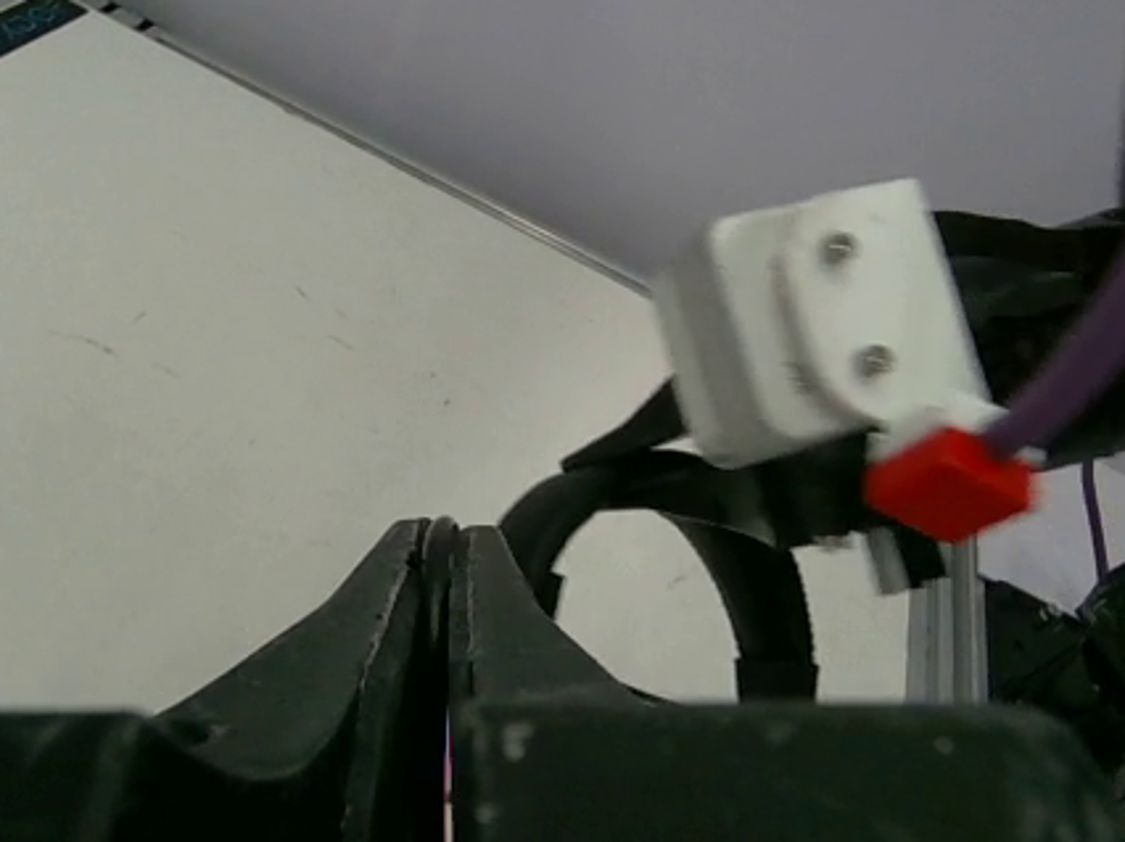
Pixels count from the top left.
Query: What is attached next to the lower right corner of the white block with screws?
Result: A red connector-like piece with a purple cable is next to the white block's lower right corner.
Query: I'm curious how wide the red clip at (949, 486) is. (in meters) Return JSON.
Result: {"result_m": 0.019}
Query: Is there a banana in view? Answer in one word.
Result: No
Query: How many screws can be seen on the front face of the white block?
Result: Two screws can be seen on the front face of the white block.
